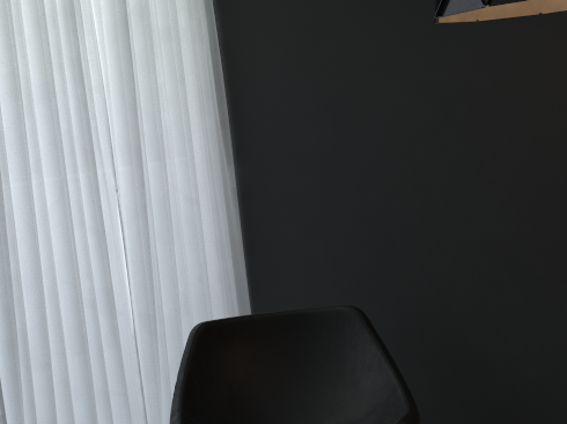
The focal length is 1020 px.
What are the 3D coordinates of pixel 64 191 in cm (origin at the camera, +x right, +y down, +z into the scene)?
(-79, -8, 365)

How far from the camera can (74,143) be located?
3.71m

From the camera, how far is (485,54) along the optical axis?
339 cm

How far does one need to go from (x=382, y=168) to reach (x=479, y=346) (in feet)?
2.37

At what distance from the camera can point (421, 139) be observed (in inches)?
143

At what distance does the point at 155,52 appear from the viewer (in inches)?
158

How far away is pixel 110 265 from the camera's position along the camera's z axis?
385 cm

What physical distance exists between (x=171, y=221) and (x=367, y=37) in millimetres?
1040

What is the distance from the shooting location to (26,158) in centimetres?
353

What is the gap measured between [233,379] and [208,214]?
0.88 meters

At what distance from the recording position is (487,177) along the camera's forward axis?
3.46 m

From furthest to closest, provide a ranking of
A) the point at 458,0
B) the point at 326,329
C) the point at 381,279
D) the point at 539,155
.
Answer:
1. the point at 381,279
2. the point at 326,329
3. the point at 539,155
4. the point at 458,0

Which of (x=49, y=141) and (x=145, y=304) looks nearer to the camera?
(x=49, y=141)

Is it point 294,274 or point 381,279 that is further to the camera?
point 294,274

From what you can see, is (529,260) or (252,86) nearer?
(529,260)

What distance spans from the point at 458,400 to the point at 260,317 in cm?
76

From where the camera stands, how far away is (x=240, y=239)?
4.32 m

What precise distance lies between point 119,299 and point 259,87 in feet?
3.36

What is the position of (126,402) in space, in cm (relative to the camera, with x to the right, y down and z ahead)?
(-60, 72, 385)

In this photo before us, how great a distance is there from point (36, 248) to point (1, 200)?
228mm

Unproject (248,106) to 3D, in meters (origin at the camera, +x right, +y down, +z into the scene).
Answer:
(-0.15, -0.43, 4.19)

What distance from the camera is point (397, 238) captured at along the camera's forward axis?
3761mm

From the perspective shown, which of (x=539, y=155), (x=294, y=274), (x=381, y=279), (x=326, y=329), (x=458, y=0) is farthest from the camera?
(x=294, y=274)
